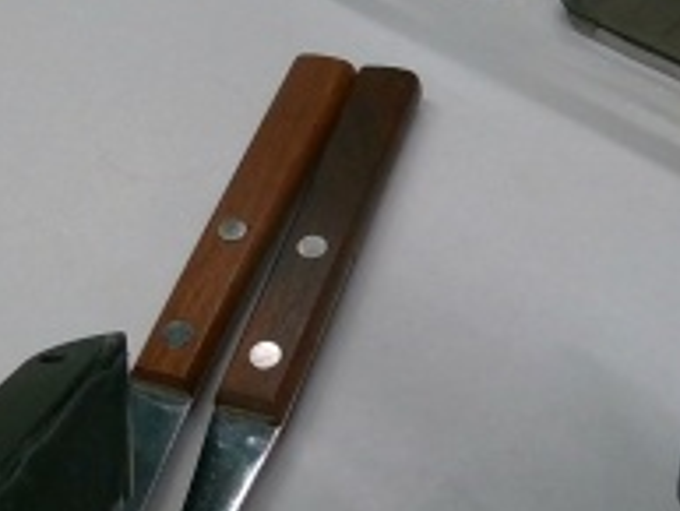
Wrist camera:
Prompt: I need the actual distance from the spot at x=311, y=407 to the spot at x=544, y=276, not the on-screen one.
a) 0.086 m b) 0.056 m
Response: b)

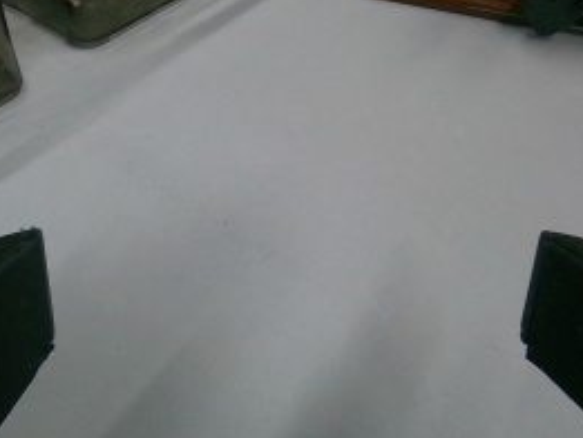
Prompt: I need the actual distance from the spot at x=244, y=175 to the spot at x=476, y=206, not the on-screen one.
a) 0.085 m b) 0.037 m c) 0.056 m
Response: a)

